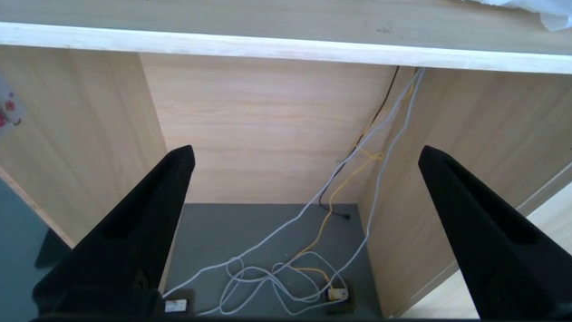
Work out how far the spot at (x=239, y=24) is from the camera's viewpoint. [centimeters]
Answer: Somewhere near 23.7 centimeters.
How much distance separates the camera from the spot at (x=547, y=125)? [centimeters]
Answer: I'd say 49.7 centimeters.
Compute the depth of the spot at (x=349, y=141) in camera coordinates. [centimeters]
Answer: Maybe 105.0 centimeters.
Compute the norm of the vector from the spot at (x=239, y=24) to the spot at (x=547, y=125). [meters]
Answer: Just about 0.535 meters.
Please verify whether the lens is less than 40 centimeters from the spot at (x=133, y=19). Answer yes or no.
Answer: yes
